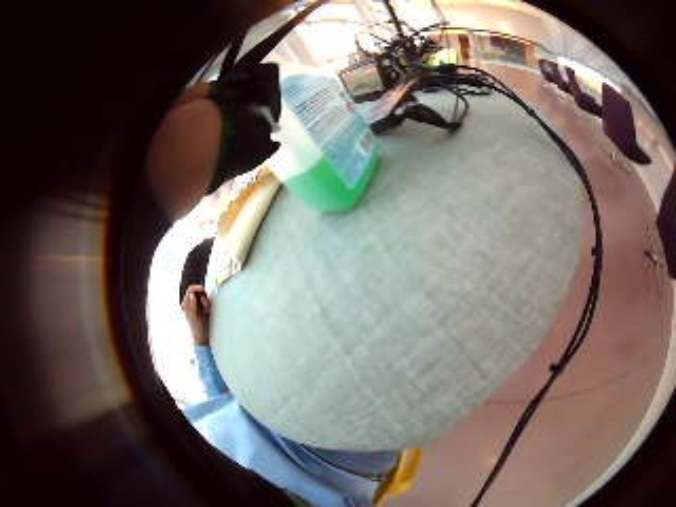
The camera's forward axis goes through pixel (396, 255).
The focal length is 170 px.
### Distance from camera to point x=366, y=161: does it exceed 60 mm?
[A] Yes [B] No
[A] Yes

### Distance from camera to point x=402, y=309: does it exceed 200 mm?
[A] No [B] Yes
[A] No

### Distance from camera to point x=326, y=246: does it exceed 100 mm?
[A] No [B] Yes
[B] Yes

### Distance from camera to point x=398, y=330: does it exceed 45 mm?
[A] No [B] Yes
[B] Yes

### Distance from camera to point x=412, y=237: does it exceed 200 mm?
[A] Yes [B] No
[B] No

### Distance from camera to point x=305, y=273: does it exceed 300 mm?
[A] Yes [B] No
[B] No

